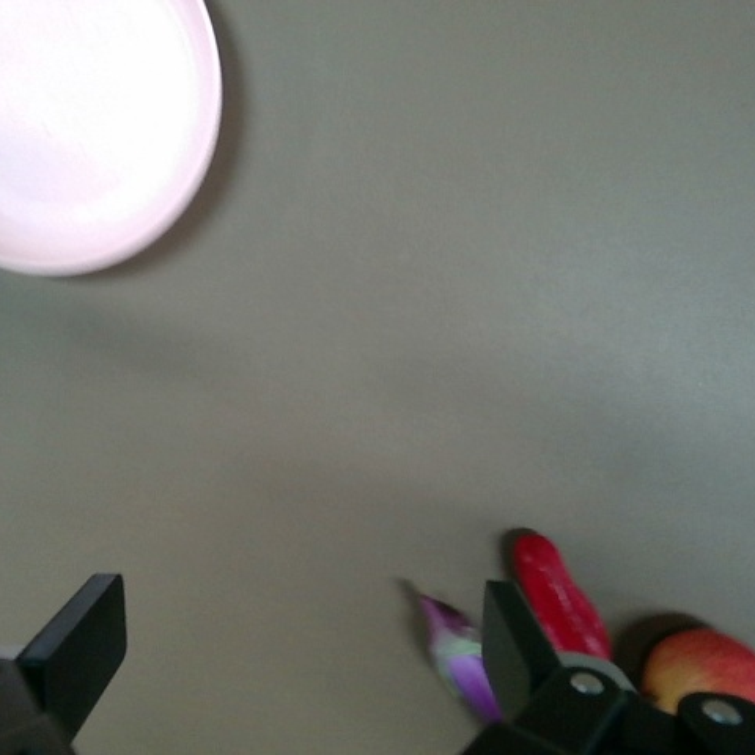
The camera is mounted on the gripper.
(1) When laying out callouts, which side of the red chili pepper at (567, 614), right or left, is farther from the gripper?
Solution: right
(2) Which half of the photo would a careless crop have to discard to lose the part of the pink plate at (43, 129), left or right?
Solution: left
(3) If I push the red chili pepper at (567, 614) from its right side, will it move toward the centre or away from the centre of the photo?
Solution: toward the centre
